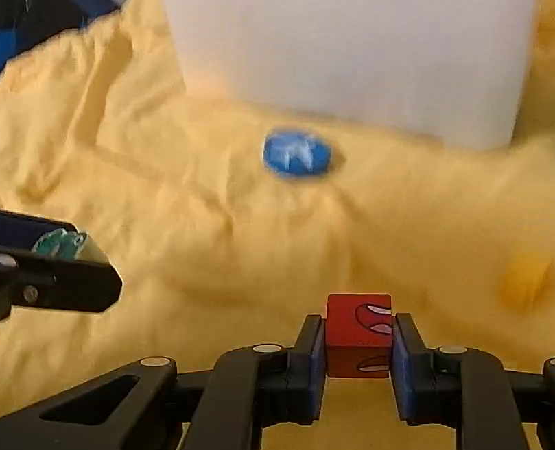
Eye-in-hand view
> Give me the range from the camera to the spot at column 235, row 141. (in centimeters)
31.6 centimeters
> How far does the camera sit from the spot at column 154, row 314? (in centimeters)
22.6 centimeters
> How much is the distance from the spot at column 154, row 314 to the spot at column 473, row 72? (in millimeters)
199 millimeters
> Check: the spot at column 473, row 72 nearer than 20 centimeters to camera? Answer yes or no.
no
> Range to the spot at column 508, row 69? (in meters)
0.237 meters
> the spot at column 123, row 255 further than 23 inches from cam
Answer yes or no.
no
